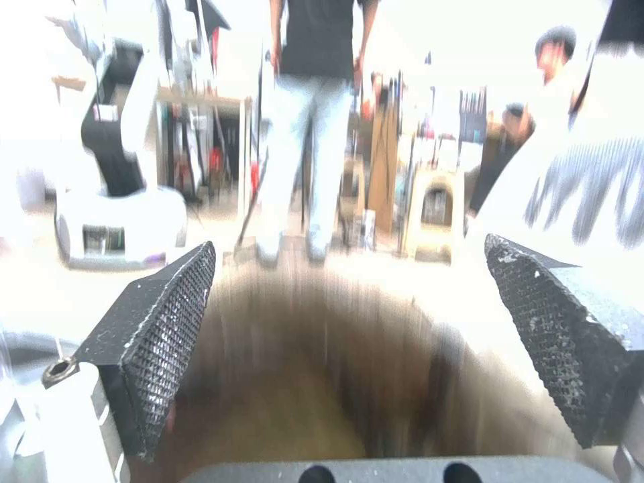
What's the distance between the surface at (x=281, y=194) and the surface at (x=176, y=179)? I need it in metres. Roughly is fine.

Around 1.62m.

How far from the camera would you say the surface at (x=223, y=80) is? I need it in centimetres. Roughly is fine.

I'd say 237cm.

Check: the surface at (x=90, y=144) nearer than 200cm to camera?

yes

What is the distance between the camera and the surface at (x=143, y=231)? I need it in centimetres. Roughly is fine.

Approximately 141cm.

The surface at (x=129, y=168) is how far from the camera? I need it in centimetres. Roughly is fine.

Roughly 149cm.

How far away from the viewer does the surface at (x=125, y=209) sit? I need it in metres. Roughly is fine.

That's 1.38m.

